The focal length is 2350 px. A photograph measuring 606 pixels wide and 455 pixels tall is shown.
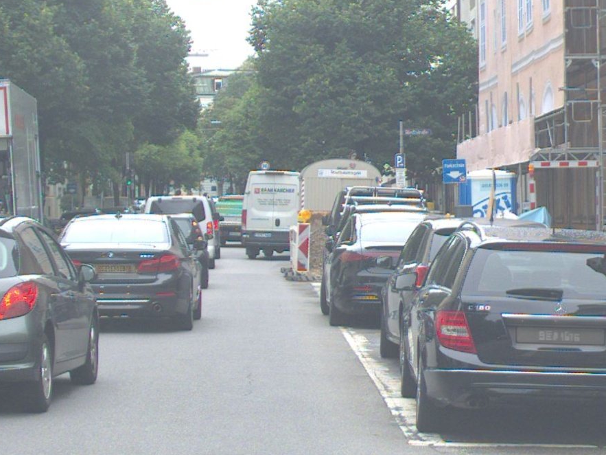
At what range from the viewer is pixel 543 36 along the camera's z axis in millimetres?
57712

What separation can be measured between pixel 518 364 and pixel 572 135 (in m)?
44.8

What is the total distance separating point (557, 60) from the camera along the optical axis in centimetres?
5561

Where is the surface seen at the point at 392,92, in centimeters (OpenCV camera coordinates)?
(286, -429, 7536)

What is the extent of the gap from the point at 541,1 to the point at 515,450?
44705 millimetres

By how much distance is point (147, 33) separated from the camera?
205 ft

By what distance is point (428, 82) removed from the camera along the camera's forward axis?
3038 inches

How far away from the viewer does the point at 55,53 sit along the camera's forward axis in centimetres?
5911

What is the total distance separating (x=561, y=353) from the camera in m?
15.5

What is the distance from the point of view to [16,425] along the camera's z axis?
54.3 ft

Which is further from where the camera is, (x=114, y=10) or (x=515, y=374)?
(x=114, y=10)

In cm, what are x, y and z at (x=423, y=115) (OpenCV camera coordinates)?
(392, -365, 7674)

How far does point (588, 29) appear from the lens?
50512mm

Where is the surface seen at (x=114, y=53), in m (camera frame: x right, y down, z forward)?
(-4.91, -4.49, 61.49)

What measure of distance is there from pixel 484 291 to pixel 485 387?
2.06 ft

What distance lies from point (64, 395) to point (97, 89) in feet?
142

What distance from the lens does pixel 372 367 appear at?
2236 cm

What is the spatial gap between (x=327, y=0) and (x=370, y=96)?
3526 mm

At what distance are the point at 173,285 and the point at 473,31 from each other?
50214 millimetres
